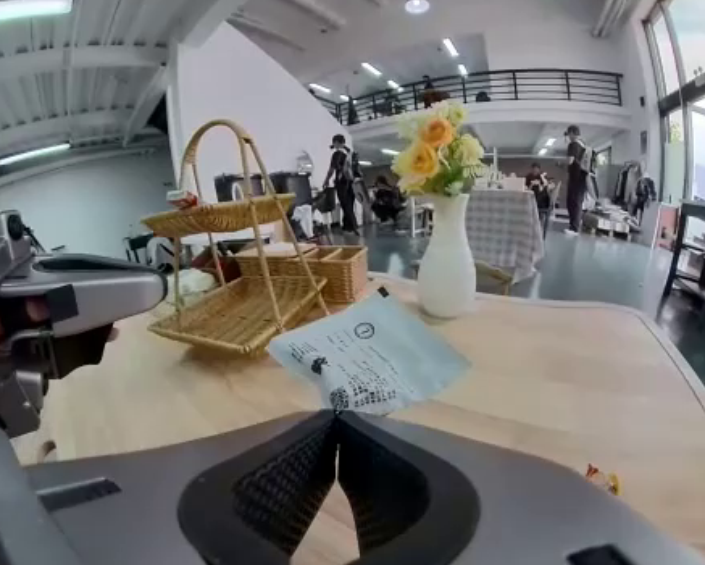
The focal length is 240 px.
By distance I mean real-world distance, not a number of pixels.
[INFO] Euclidean the spot at pixel 518,104–the spot at pixel 505,244: 473cm
[INFO] depth at the spot at pixel 492,228: 154cm
[INFO] camera depth of the spot at pixel 415,225: 342cm
[INFO] depth reading for the spot at pixel 125,213: 335cm
[INFO] the spot at pixel 518,104 depth: 385cm
[INFO] distance between the spot at pixel 465,328 and the spot at pixel 415,225: 326cm
[INFO] the spot at pixel 505,244/the spot at pixel 146,159 farther from lens: The spot at pixel 146,159
